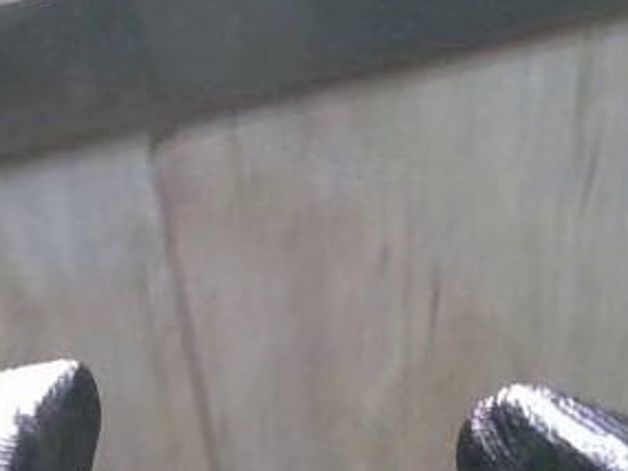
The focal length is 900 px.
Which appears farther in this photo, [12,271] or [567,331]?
[567,331]

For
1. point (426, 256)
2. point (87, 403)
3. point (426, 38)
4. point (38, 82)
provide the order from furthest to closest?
point (426, 256) → point (426, 38) → point (38, 82) → point (87, 403)

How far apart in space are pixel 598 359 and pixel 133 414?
373 millimetres

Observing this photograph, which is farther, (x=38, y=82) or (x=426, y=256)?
(x=426, y=256)

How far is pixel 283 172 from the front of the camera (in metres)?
0.551

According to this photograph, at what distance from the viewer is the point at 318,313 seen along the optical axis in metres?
0.607

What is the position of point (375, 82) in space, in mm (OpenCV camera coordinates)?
(35, -89, 548)

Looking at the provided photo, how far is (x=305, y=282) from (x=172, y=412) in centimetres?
12.7

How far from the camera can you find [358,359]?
63.9 cm

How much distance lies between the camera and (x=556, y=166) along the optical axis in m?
0.625

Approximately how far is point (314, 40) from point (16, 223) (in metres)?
0.196

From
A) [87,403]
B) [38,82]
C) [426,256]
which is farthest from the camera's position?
[426,256]

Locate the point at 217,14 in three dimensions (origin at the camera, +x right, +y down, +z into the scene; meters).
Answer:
(-0.052, -0.116, 0.483)

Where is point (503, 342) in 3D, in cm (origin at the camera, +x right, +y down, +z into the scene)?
(14.0, 8.1, 68.1)

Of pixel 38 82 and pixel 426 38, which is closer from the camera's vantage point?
pixel 38 82

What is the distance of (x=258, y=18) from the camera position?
0.492 meters

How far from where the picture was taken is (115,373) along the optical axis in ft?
1.869

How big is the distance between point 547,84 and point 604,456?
1.773ft

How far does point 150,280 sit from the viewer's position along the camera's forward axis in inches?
21.66

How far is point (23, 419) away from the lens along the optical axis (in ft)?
0.252

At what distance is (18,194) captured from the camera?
497 mm

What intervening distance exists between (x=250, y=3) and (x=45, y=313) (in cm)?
21.8
